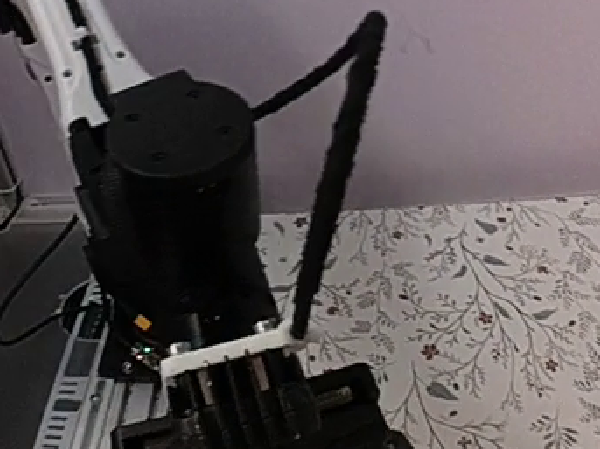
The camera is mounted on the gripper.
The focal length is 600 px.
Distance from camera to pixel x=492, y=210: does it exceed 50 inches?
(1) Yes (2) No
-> 2
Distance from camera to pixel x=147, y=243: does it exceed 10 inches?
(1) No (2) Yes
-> 1
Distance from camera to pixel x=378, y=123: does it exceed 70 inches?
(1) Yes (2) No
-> 2
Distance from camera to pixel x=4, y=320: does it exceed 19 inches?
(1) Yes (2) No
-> 1
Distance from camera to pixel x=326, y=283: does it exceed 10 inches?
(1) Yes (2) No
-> 1
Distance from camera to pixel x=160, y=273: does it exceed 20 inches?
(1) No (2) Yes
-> 1
